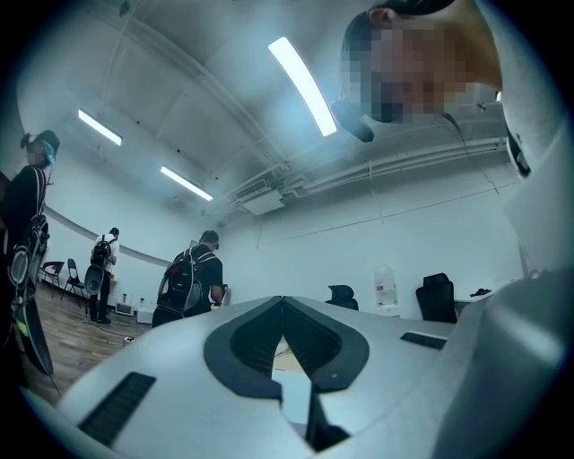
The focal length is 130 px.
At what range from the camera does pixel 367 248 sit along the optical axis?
6.594 feet

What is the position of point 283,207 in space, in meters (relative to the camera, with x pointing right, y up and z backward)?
(-0.063, 0.558, -3.408)

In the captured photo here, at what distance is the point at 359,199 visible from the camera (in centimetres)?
238.6

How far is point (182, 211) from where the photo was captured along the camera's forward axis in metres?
3.530

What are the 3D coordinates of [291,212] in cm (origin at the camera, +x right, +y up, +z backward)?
(11.2, 41.7, -321.2)

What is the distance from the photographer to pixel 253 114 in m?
1.858

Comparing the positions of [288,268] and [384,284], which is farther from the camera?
[288,268]

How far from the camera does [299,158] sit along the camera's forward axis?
104.66 inches

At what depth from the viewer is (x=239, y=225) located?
4.199m

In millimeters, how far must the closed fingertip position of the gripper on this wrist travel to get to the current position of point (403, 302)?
2329

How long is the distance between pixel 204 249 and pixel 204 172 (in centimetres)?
259.3

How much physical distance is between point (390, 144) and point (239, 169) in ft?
11.026

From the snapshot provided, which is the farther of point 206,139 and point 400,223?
point 206,139

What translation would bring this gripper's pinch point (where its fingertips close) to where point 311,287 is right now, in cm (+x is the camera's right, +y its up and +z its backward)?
(44.3, -98.3, -216.8)

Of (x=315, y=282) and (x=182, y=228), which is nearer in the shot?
(x=315, y=282)

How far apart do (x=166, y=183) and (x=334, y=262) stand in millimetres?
4484

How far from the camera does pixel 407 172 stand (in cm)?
198.0

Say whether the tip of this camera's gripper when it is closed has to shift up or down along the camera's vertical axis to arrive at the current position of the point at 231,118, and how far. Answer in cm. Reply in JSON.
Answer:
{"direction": "up", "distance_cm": 189.9}

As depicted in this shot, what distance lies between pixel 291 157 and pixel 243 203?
163.3 centimetres

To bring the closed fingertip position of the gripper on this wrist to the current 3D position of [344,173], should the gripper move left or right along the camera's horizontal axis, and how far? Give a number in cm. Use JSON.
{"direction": "right", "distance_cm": 95.2}

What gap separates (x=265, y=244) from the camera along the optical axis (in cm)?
325.7

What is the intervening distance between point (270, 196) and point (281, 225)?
0.751 metres

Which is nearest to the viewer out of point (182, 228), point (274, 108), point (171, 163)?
point (274, 108)

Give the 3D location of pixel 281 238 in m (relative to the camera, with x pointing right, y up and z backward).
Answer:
(-0.119, -0.199, -3.080)

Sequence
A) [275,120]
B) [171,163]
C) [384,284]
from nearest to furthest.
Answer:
[384,284] < [275,120] < [171,163]

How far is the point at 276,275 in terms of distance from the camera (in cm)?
276.2

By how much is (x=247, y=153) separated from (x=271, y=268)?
2.513 metres
